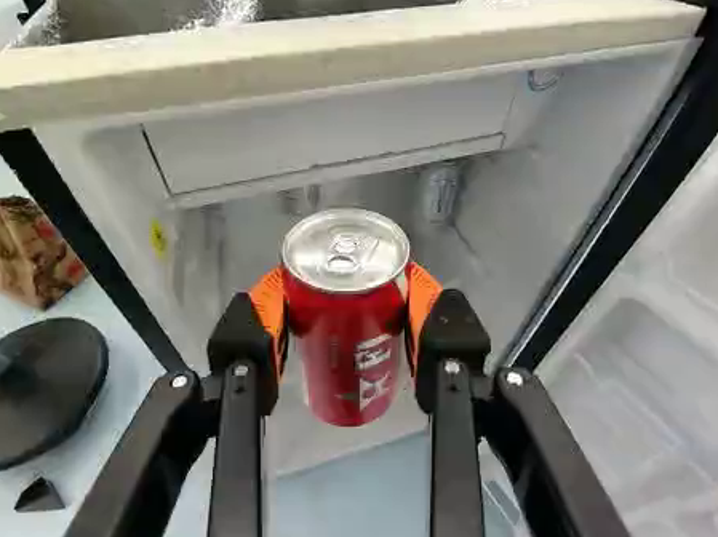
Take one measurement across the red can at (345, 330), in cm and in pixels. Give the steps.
Physical span ~ 11.1 cm
Opposite edges: (345, 210), (345, 425)
Apparent span = 425 - 210 = 215 px
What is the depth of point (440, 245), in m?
0.68
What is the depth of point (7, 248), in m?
0.91
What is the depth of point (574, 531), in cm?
8.2
